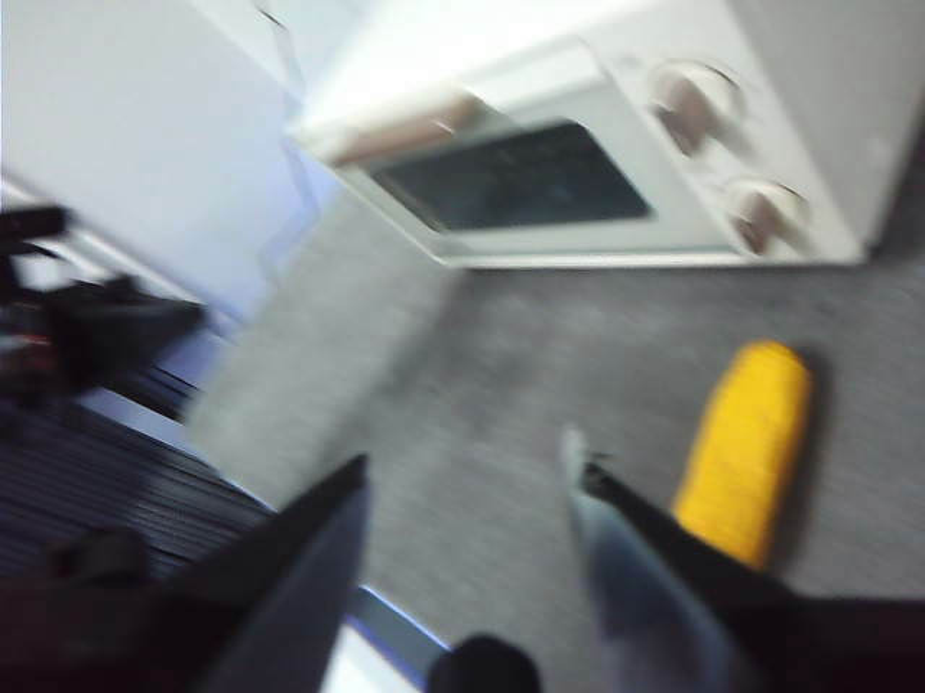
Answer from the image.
[request] If I pad the canvas so the corn at pixel (753, 448) ends up centred, which side needs the extra padding, right or left?
[A] left [B] right
[reply] B
[request] Starting from the middle of the photo, should the arm slide right or left to avoid the corn at pixel (753, 448)?
[A] right [B] left
[reply] B
[request] If a horizontal line sweeps down the photo from its top edge, which would it touch first, the oven at pixel (580, 159) or the corn at pixel (753, 448)?
[A] the oven [B] the corn
[reply] A
